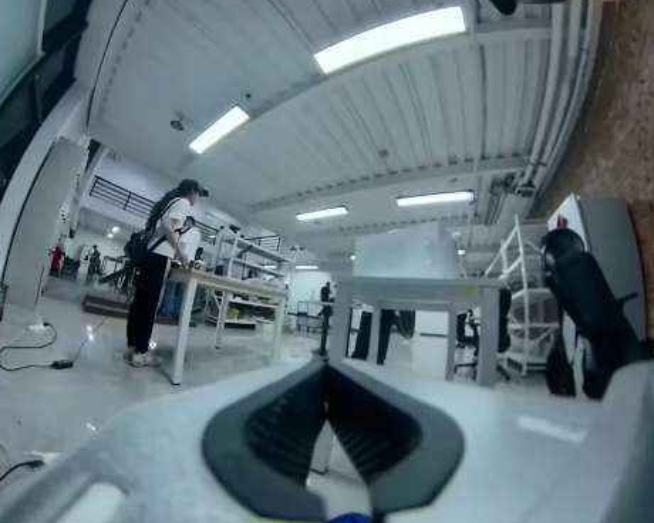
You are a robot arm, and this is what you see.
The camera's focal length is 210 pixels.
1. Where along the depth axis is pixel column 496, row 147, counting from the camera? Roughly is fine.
2.2 meters
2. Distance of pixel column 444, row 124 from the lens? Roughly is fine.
2.1 meters
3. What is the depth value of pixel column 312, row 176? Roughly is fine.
3.5 meters
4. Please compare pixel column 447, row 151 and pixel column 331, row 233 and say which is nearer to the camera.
pixel column 447, row 151
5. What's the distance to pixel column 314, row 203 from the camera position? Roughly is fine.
4.2 meters
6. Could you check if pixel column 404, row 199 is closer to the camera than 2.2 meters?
no
